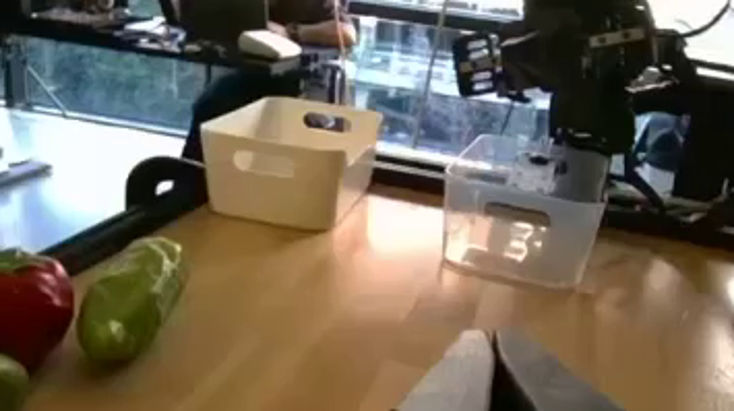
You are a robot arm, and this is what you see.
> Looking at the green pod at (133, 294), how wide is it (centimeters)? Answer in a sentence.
The green pod at (133, 294) measures 4.4 centimeters across.
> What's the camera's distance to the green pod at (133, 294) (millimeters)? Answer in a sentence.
In camera coordinates, the green pod at (133, 294) has a depth of 397 millimeters.
